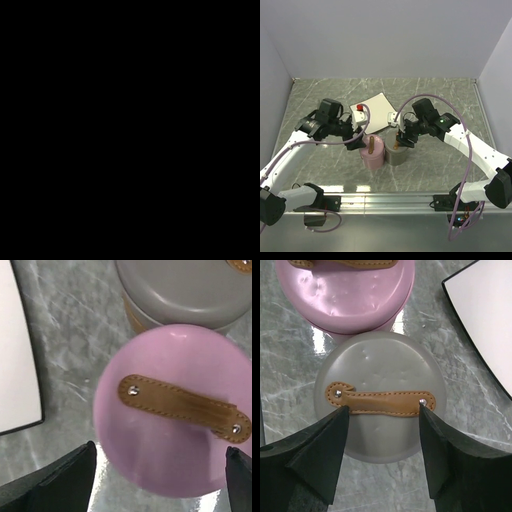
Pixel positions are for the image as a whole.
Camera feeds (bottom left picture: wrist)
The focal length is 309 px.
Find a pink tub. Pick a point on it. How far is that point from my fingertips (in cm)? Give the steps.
Where the fingertips would meet: at (160, 452), depth ≈ 14.9 cm
Pink tub: at (174, 366), depth ≈ 18.0 cm
Forward = object depth − fingertip depth = 18.0 − 14.9 = 3.1 cm
Right of the fingertips ≈ 0.7 cm
Down from the fingertips ≈ -4.6 cm
Total distance = √(forward² + right² + down²) = √(3.1² + 0.7² + (-4.6)²) = 5.6 cm
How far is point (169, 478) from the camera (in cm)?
18.1
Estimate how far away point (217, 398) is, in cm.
18.1
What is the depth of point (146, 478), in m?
0.180
